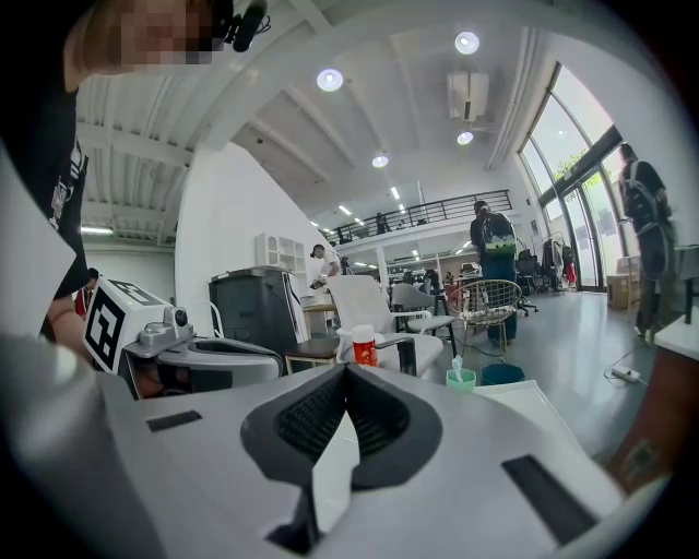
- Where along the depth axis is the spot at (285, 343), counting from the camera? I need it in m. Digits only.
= 1.215
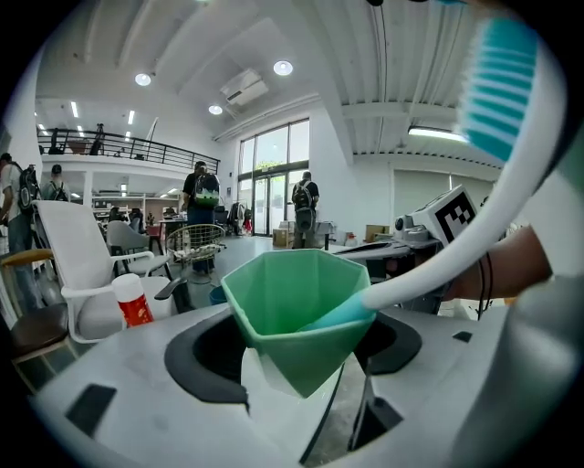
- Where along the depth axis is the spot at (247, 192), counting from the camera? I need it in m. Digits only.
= 5.467
